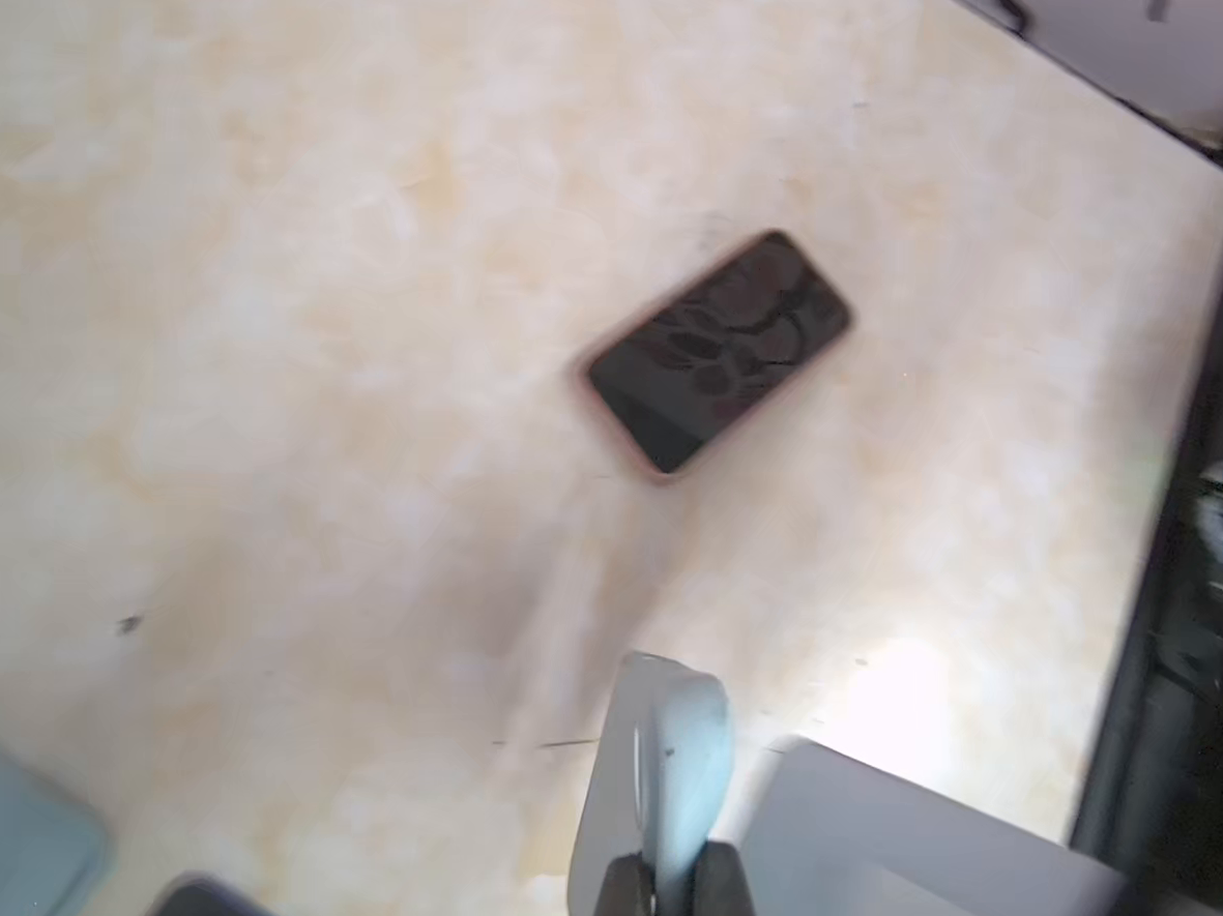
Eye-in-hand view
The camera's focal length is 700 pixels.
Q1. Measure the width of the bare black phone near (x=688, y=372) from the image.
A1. 2.7 inches

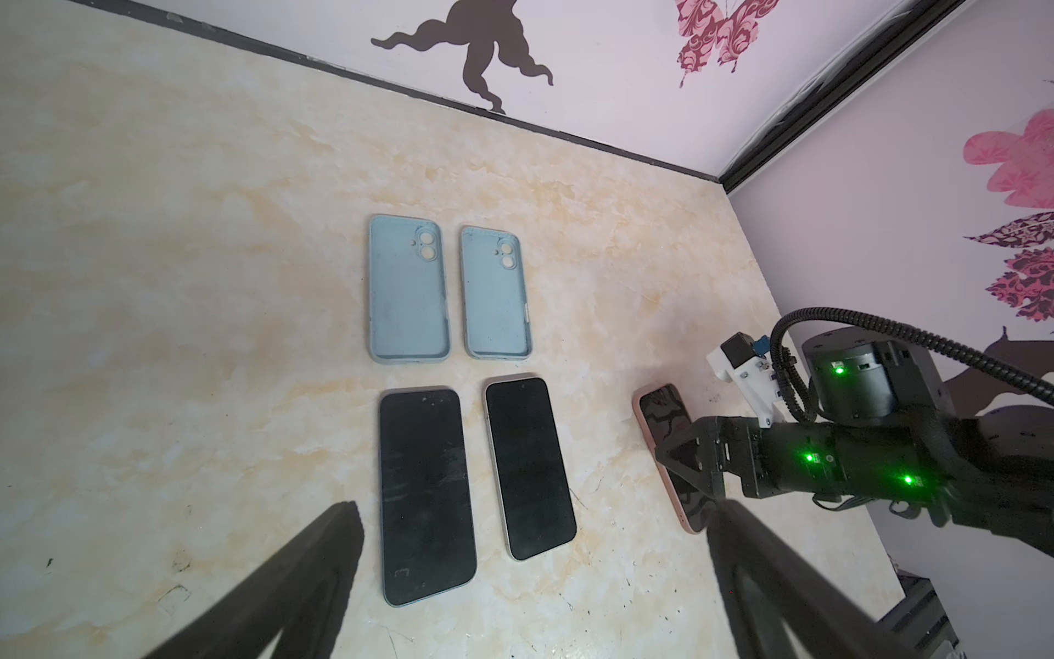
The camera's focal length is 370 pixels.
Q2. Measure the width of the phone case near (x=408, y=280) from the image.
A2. 2.9 inches

